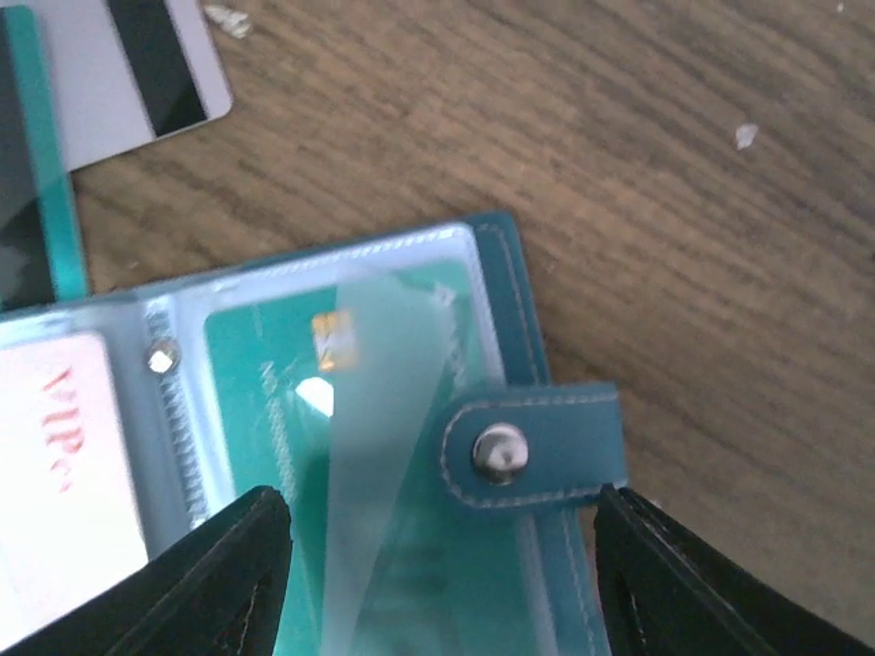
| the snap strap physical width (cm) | 2.1 |
